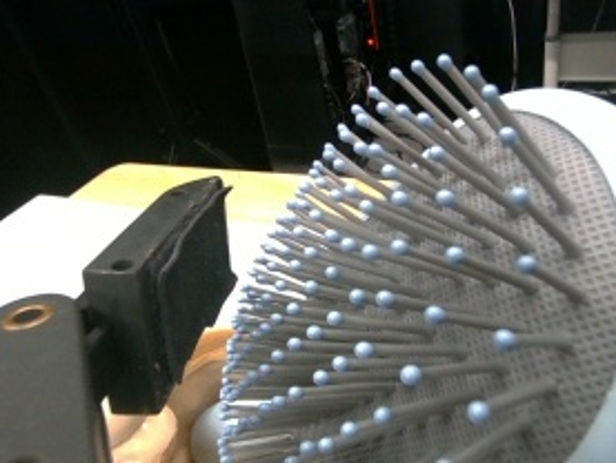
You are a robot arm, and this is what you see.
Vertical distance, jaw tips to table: 0.160 m.
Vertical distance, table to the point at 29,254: 0.000 m.
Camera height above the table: 0.228 m.
